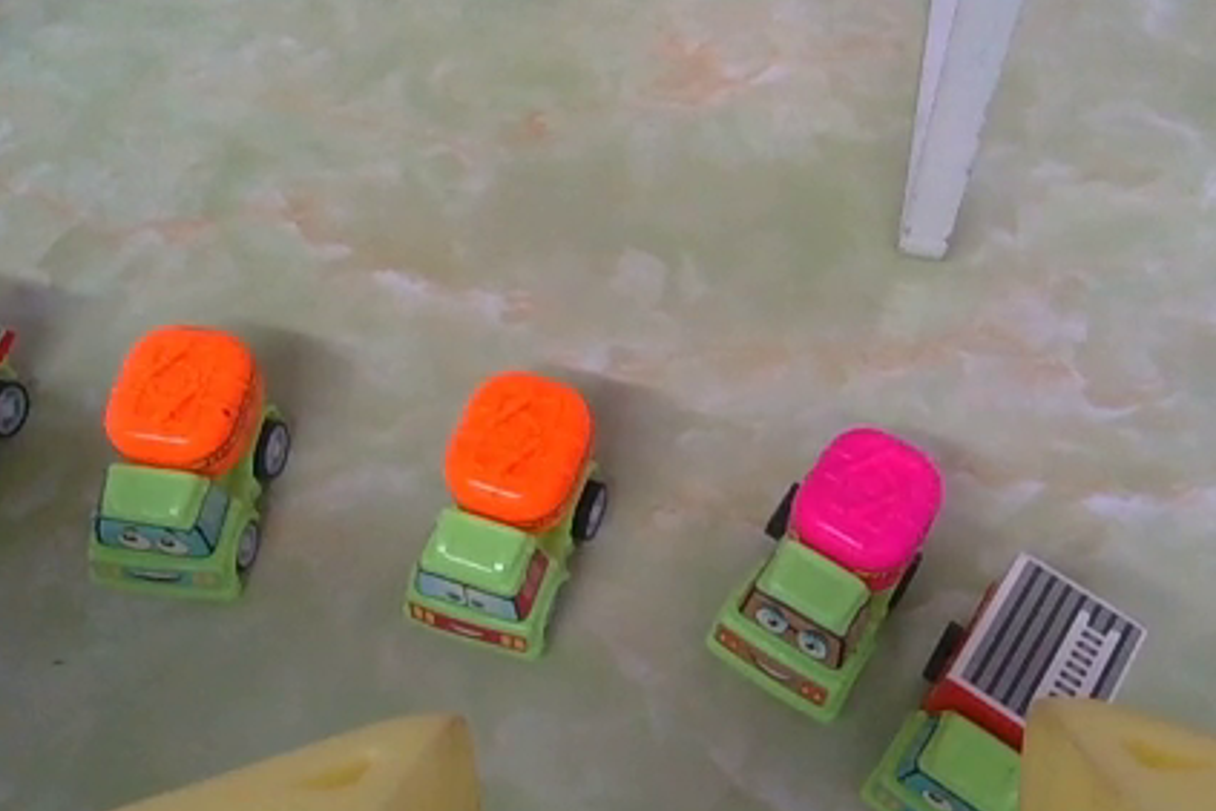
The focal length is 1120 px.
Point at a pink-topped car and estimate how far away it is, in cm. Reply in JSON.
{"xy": [794, 634], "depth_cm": 21.0}
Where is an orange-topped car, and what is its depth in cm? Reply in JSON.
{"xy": [487, 576], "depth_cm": 21.0}
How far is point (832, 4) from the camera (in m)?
0.33
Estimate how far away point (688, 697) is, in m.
0.23
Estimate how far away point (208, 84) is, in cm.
31.1
